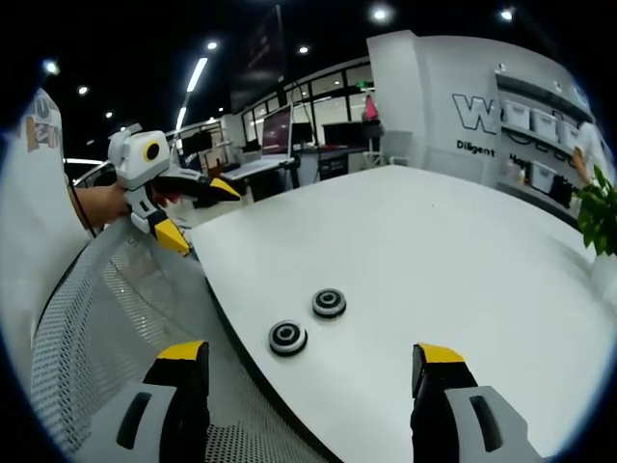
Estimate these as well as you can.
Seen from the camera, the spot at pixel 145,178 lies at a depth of 171 mm.
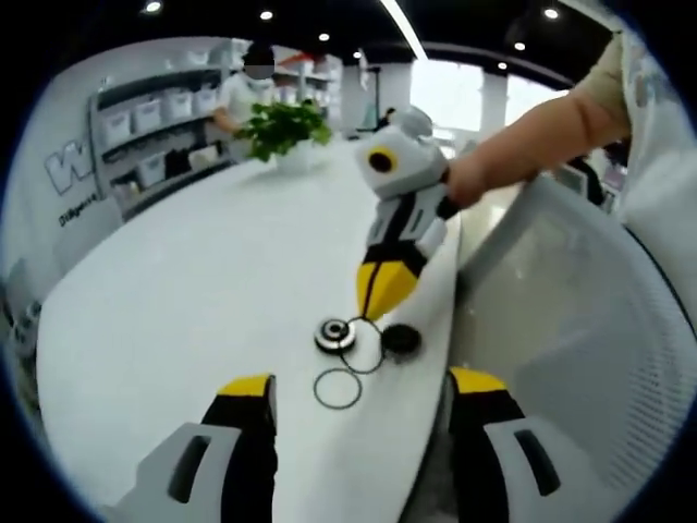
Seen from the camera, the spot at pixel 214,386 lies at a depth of 187 mm.
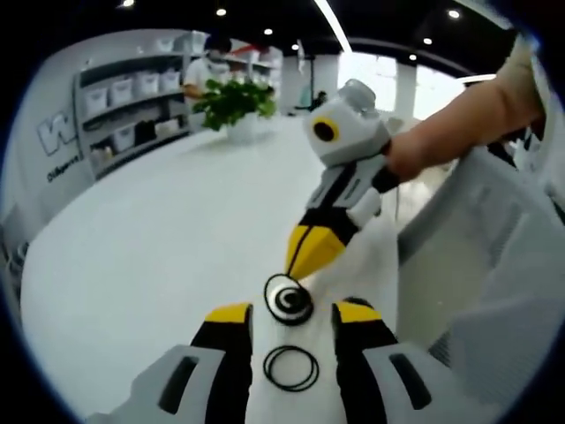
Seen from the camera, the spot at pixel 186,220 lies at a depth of 303 mm.
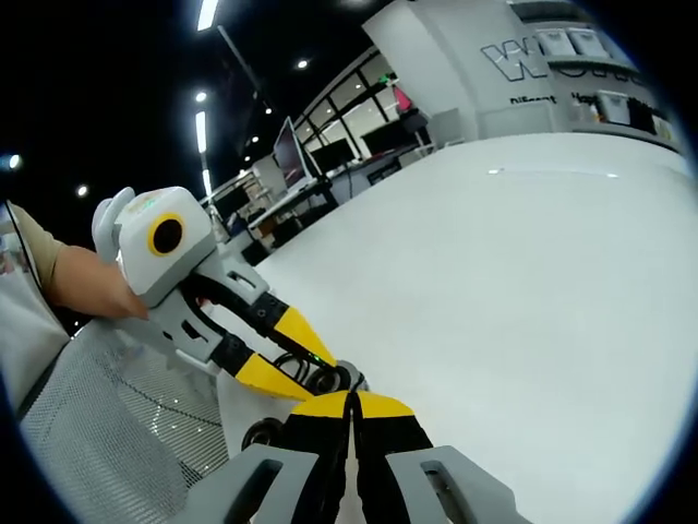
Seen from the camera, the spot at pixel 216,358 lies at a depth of 114 mm.
